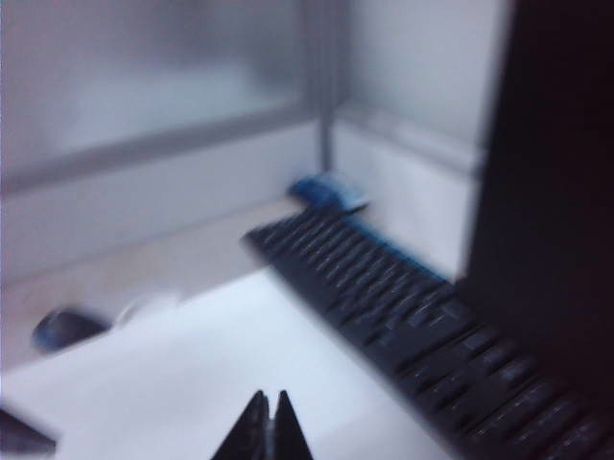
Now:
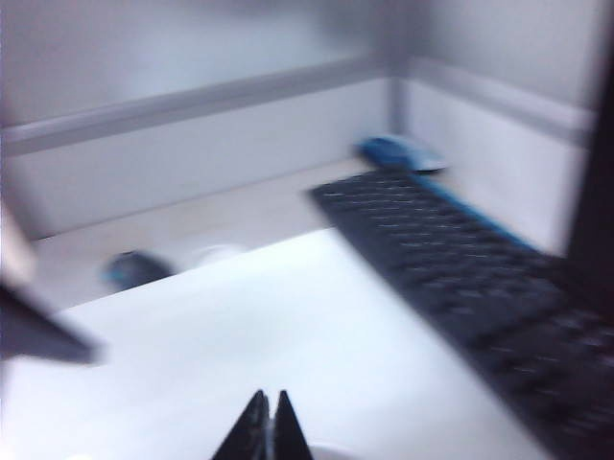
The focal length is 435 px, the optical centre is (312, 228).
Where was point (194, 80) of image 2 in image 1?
[125, 131]
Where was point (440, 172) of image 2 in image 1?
[365, 209]
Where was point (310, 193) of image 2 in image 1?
[246, 236]
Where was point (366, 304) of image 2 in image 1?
[302, 340]
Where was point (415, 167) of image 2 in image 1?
[343, 204]
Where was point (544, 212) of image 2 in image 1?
[455, 243]
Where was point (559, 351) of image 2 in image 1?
[468, 369]
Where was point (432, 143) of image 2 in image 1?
[357, 182]
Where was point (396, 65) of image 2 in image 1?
[320, 112]
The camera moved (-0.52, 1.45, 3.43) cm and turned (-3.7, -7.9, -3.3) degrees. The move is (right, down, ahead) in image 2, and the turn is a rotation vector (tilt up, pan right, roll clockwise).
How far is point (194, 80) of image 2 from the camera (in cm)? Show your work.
In image 1: (125, 131)
Lens distortion: small
With the camera's turn undone = (125, 131) rotated by (3.7, 7.9, 3.3) degrees = (196, 98)
Disparity in y = 98 - 80 = 18 px
Pixels from centre = 98 - 228 = -130 px
Depth = (focal length * move down - pixels from centre * move ahead) / disparity = (435 * 1.45 - (-130) * 3.43) / 18 = (630.75 - (-445.9)) / 18 = 1076.65 / 18 = 59.8 cm
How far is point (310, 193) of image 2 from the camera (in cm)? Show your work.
In image 1: (246, 236)
Lens distortion: small
With the camera's turn undone = (246, 236) rotated by (3.7, 7.9, 3.3) degrees = (307, 206)
Disparity in y = 206 - 193 = 13 px
Pixels from centre = 206 - 228 = -22 px
Depth = (focal length * move down - pixels from centre * move ahead) / disparity = (435 * 1.45 - (-22) * 3.43) / 13 = (630.75 - (-75.46)) / 13 = 706.21 / 13 = 54.3 cm
